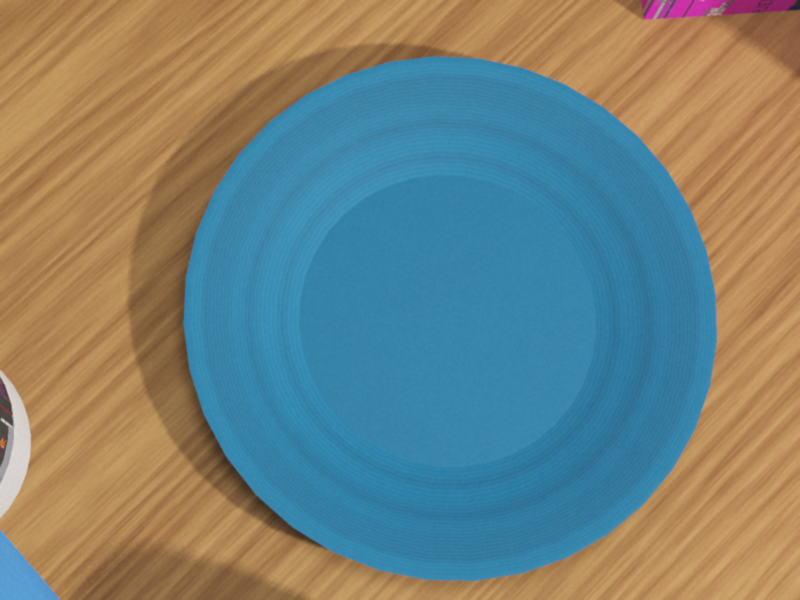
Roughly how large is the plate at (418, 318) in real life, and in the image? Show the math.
Real size: about 21.9 cm
Edge pixels: (184, 318), (716, 318)
Size in the image = 716 - 184 = 532 px
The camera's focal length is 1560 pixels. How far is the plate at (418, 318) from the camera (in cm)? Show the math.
Distance = focal length * real size / size in the image = 1560 * 21.9 / 532 = 64.2 cm
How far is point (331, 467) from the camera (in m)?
0.633
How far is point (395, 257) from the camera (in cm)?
66.1
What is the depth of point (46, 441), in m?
0.638
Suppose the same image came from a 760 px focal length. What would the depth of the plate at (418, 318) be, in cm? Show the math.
Distance = focal length * real size / size in the image = 760 * 21.9 / 532 = 31.3 cm
